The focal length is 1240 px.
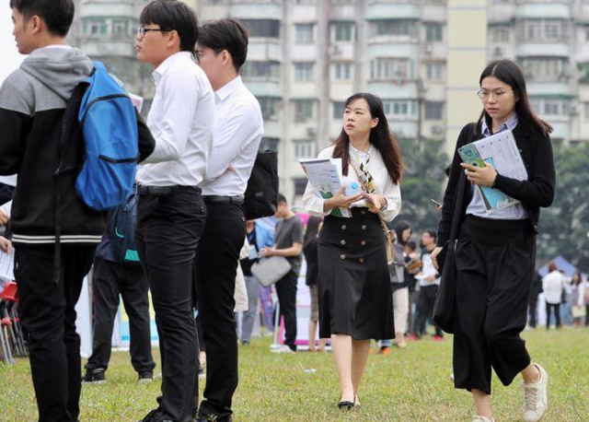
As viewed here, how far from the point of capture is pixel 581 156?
3071 inches

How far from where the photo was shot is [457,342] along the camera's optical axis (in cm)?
682

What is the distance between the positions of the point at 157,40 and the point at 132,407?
2.57 m

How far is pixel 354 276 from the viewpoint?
8.03 meters

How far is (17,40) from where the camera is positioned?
17.1 feet

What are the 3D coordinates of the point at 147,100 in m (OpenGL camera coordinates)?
(-9.42, 7.06, -79.56)

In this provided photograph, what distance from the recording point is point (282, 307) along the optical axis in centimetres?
1606

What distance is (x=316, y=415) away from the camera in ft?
24.0

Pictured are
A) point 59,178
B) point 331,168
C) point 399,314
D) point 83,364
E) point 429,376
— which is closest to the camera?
point 59,178

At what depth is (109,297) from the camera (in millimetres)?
10484

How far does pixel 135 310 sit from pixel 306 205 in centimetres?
267

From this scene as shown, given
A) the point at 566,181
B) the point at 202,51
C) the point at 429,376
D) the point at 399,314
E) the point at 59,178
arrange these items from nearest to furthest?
1. the point at 59,178
2. the point at 202,51
3. the point at 429,376
4. the point at 399,314
5. the point at 566,181

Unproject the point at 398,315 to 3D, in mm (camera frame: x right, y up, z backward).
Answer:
(1546, -1546, -18344)

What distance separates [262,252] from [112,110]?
35.8ft

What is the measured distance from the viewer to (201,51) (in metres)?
6.52

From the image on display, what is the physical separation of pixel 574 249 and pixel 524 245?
7202cm

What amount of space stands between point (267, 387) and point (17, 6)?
16.0 ft

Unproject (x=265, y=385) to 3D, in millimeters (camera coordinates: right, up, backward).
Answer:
(-224, -1350, -9594)

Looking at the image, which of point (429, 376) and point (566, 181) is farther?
point (566, 181)

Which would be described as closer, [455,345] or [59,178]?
[59,178]

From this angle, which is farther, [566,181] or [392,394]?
[566,181]

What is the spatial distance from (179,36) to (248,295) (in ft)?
39.0

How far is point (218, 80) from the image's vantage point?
6.51m
